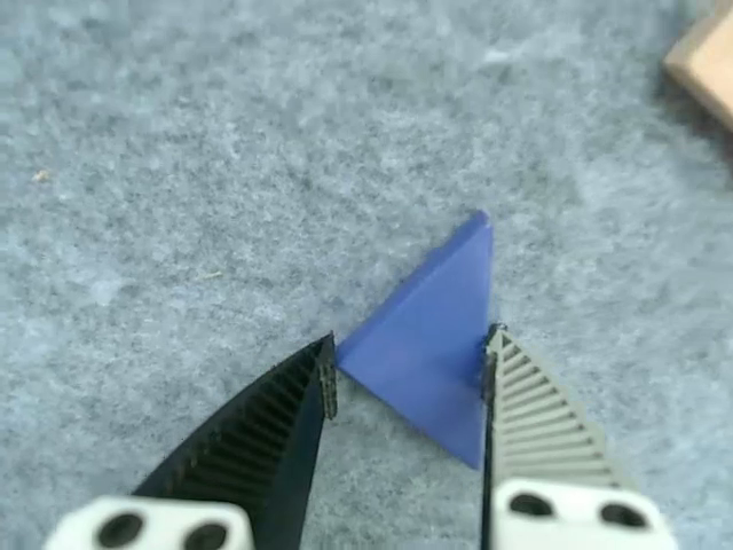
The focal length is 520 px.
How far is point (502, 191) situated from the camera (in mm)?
110

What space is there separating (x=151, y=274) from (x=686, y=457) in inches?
5.59

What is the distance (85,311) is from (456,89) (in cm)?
9.7

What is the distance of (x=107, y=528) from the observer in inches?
2.79

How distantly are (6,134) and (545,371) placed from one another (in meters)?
0.121

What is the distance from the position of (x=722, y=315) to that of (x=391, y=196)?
0.082 meters

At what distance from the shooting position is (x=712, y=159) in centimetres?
10.7

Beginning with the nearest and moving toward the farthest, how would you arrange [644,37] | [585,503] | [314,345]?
[585,503], [644,37], [314,345]

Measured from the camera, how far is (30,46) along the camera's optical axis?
0.330 ft

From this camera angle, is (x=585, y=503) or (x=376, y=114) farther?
(x=376, y=114)

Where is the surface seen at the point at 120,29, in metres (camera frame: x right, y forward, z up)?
(-0.047, 0.099, 0.047)

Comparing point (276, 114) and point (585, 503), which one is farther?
point (276, 114)

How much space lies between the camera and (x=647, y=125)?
105 mm

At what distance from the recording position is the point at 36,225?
0.114m

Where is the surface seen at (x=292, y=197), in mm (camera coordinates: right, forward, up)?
(-16, 111, 17)

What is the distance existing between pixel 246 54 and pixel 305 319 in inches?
2.29

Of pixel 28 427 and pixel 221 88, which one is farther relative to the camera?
pixel 28 427

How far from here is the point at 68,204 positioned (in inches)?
4.43

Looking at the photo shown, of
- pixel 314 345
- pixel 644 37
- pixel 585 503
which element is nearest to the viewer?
pixel 585 503

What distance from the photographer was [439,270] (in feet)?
0.359

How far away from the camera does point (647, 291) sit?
0.118 m

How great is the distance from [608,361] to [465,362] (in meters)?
0.036

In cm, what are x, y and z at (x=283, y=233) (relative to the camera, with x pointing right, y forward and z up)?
(-1.8, 11.4, 0.9)
